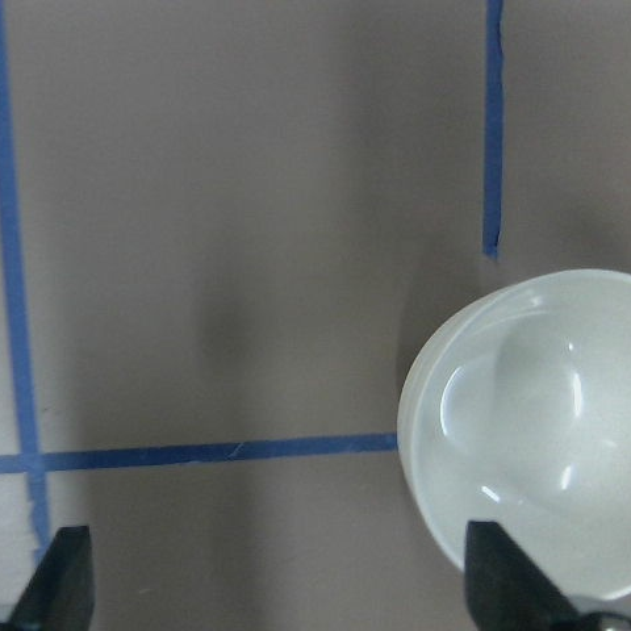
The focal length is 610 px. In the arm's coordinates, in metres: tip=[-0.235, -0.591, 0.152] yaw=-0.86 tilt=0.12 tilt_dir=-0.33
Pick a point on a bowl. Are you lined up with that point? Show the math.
Bowl: pixel (522, 401)
Going straight down, the gripper lands at: (222, 415)
Offset right in the picture ~ 0.159 m
Offset up in the picture ~ 0.001 m
Picture right, in the arm's axes = (cos(yaw), sin(yaw)) = (cos(-0.86), sin(-0.86)) = (0.652, -0.758)
Picture up, in the arm's axes = (-sin(yaw), cos(yaw)) = (0.758, 0.652)
Move = offset right * picture right + offset up * picture up = 0.159 * (0.652, -0.758) + 0.001 * (0.758, 0.652) = (0.104, -0.120) m
Target = tip + move = (-0.235, -0.591) + (0.104, -0.120) = (-0.131, -0.711) m
Length of the move = sqrt(0.104**2 + (-0.120)**2) = 0.159 m
Lined up (within 0.02 m)? 0.159 >= 0.02, so no
